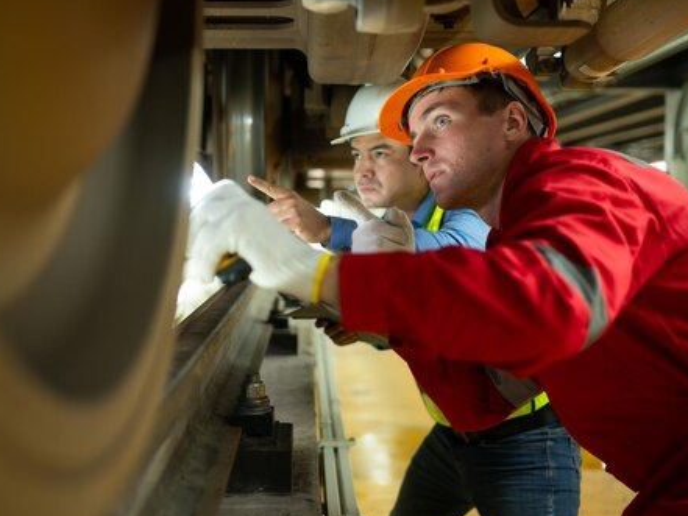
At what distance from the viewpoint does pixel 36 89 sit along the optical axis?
1.76 feet

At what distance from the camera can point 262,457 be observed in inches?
47.4

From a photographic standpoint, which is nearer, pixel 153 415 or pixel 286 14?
pixel 153 415

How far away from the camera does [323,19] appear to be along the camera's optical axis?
1063 mm

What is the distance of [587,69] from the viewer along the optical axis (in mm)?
1179

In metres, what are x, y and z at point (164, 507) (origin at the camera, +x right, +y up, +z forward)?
(-0.24, -0.34, 0.87)

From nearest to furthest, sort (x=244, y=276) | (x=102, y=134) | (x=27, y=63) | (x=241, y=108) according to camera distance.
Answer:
(x=27, y=63) → (x=102, y=134) → (x=244, y=276) → (x=241, y=108)

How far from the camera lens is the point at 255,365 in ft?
5.83

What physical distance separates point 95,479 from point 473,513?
104 inches

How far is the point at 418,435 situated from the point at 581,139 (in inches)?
117

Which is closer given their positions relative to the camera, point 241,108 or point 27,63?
point 27,63

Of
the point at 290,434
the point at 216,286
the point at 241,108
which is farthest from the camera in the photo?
the point at 241,108

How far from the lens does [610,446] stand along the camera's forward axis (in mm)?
1288

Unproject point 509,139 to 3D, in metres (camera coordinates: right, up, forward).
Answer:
(0.34, 0.24, 1.35)

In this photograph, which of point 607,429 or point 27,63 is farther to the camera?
point 607,429

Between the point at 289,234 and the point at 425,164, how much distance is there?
51 cm

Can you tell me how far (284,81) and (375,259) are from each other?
8.73 feet

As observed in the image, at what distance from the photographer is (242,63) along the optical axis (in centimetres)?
258

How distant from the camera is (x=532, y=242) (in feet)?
2.69

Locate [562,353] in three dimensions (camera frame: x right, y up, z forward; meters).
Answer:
(0.26, -0.11, 0.81)

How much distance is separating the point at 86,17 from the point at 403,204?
1.78 meters

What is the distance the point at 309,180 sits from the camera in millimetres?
6630

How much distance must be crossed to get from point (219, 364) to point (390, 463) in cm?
206
